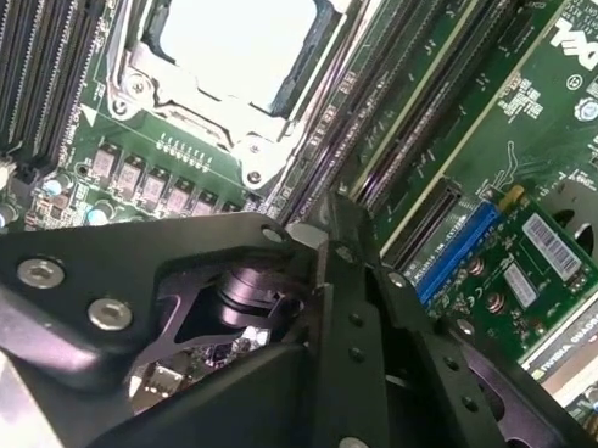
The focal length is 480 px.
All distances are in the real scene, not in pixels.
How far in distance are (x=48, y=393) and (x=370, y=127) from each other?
0.462 ft

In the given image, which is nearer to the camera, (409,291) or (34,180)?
(409,291)

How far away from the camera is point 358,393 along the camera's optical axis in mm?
76

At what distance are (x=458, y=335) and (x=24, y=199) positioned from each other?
180mm

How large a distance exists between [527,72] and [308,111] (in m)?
0.078

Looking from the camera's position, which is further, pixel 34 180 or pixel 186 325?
pixel 34 180

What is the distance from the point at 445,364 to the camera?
0.095 m

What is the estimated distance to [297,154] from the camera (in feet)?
0.609

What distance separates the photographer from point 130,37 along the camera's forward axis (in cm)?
16.8

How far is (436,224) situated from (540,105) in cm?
5.7

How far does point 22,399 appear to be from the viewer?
0.067 m

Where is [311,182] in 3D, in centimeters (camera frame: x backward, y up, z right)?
(-19.1, 1.6, 0.5)

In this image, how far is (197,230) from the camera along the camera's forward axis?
0.345 ft

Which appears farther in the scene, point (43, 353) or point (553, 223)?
point (553, 223)

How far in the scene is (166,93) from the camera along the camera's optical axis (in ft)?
0.578

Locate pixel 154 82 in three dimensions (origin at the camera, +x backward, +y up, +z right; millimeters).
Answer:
(-174, 50, -51)

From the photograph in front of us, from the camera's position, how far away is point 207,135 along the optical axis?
0.182 m

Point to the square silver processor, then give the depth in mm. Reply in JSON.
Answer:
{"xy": [236, 21], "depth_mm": 161}
